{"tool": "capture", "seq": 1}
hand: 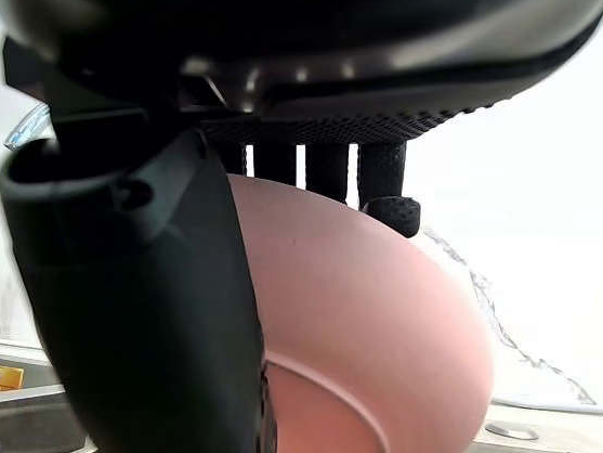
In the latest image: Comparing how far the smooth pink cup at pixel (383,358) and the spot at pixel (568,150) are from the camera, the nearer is the smooth pink cup at pixel (383,358).
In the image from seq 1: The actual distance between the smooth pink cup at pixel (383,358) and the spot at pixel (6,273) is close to 610 mm.
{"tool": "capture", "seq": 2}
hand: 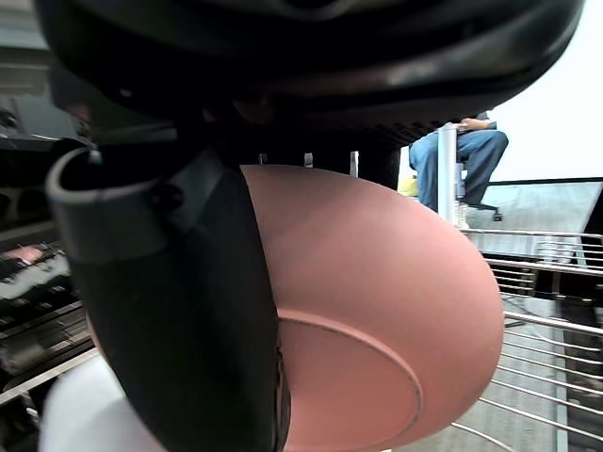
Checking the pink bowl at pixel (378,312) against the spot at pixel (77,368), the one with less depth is the pink bowl at pixel (378,312).
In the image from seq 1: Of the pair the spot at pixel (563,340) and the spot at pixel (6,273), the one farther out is the spot at pixel (6,273).
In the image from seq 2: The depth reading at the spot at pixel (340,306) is 74 mm.
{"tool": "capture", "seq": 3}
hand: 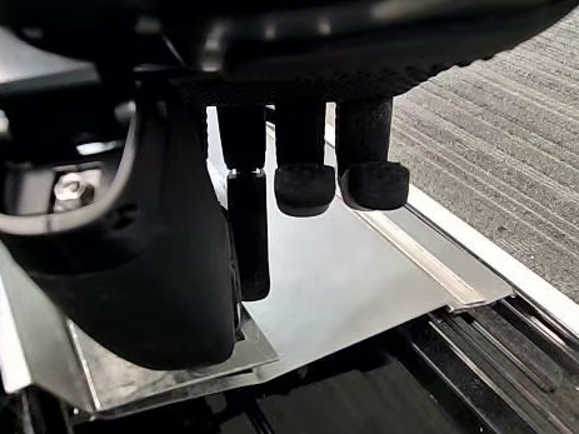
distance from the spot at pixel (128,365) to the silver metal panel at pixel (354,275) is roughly 123 mm
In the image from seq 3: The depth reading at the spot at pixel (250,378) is 147 mm.
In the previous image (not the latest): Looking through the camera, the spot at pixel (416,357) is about 81 mm away.
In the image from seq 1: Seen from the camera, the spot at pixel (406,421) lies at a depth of 87 mm.
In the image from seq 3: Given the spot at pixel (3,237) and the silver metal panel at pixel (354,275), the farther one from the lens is the silver metal panel at pixel (354,275).
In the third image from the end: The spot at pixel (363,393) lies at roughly 83 mm from the camera.
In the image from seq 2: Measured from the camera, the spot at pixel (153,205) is 43 mm away.
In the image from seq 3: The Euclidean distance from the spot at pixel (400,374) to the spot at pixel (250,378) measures 68 mm.
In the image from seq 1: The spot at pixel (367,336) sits 79 mm from the camera.
